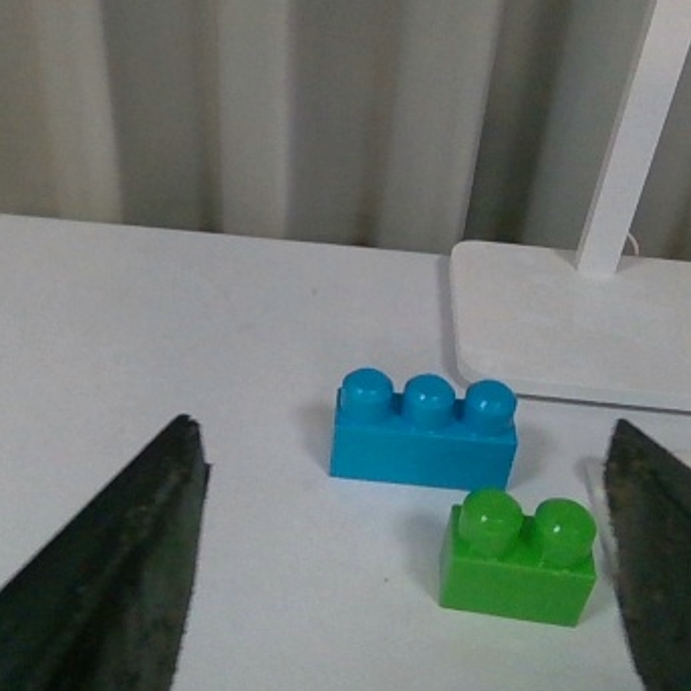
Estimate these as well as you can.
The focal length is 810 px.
The camera is separated from the longer blue three-stud plastic brick located at (426, 438) by 16 inches.
The length of the longer blue three-stud plastic brick located at (426, 438) is about 4 inches.
